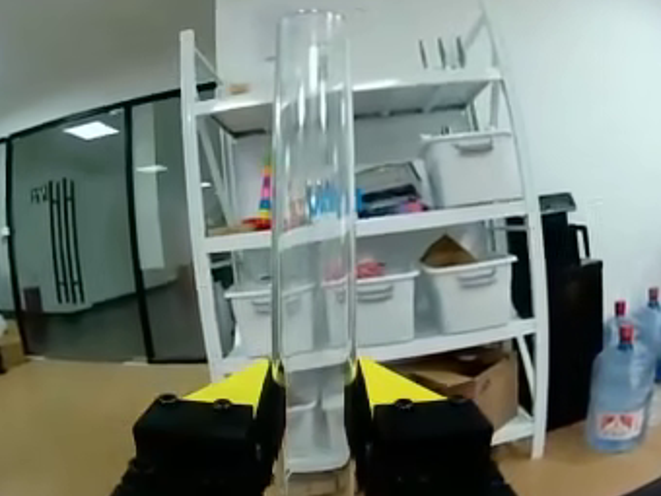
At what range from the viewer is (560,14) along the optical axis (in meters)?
1.624

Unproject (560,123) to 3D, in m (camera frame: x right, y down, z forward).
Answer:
(1.110, -0.576, 1.685)

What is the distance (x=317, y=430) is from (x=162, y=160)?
3453 mm

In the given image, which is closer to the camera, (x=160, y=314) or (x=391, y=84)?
(x=391, y=84)

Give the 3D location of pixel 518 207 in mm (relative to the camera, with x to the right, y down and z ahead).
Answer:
(627, -128, 1270)

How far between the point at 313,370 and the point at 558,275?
1620mm

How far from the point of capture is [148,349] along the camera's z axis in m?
3.226

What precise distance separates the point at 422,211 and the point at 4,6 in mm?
3031

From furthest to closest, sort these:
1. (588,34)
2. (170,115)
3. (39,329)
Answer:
(39,329)
(170,115)
(588,34)

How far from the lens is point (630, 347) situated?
118.3 centimetres

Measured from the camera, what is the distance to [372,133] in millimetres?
1769

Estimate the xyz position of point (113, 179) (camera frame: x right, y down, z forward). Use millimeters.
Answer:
(-1898, -566, 3211)

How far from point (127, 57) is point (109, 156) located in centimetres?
89.2

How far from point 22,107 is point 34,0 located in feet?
6.215

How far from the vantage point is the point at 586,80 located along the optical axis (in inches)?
64.72

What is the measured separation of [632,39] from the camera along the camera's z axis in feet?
5.167

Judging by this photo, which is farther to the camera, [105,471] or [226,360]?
[105,471]

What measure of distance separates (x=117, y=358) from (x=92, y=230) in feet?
3.879

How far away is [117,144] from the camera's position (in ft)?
10.468

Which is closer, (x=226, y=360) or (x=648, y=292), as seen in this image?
(x=226, y=360)

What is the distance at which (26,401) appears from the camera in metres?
2.182

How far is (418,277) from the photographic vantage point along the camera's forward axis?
144.5 centimetres

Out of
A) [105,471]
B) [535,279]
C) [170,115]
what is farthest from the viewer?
[170,115]
